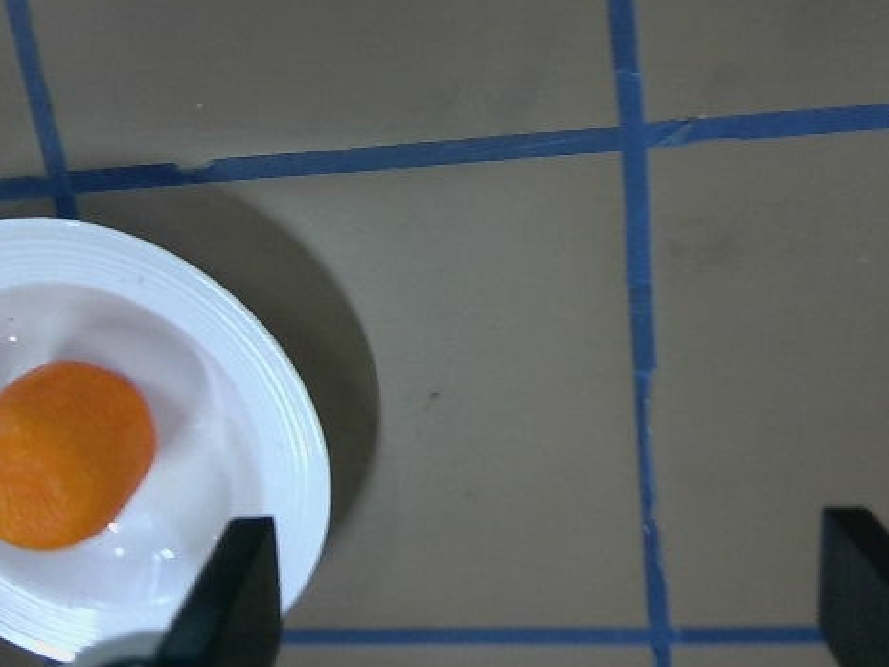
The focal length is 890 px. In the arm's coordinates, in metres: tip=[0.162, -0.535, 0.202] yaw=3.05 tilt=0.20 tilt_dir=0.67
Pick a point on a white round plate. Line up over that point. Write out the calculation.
White round plate: pixel (2, 298)
Spot straight below the gripper: (582, 239)
Offset right in the picture ≈ -0.240 m
Offset up in the picture ≈ -0.024 m
Picture right, in the arm's axes = (cos(yaw), sin(yaw)) = (cos(3.05), sin(3.05)) = (-0.996, 0.091)
Picture up, in the arm's axes = (-sin(yaw), cos(yaw)) = (-0.091, -0.996)
Move = offset right × picture right + offset up × picture up = -0.240 × (-0.996, 0.091) + (-0.024) × (-0.091, -0.996) = (0.241, 0.002) m
Target = tip + move = (0.162, -0.535) + (0.241, 0.002) = (0.403, -0.533) m
Distance to move = √(0.241² + 0.002²) = 0.241 m
Lined up to begin with (within 0.02 m)? 0.241 ≥ 0.02, so no
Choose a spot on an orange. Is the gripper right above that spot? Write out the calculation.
Orange: pixel (58, 451)
Spot straight below the gripper: (582, 239)
Offset right in the picture ≈ -0.198 m
Offset up in the picture ≈ -0.072 m
Picture right, in the arm's axes = (cos(yaw), sin(yaw)) = (cos(3.05), sin(3.05)) = (-0.996, 0.091)
Picture up, in the arm's axes = (-sin(yaw), cos(yaw)) = (-0.091, -0.996)
Move = offset right × picture right + offset up × picture up = -0.198 × (-0.996, 0.091) + (-0.072) × (-0.091, -0.996) = (0.204, 0.054) m
Target = tip + move = (0.162, -0.535) + (0.204, 0.054) = (0.366, -0.481) m
Distance to move = √(0.204² + 0.054²) = 0.211 m
Lined up (within 0.02 m)? 0.211 ≥ 0.02, so no
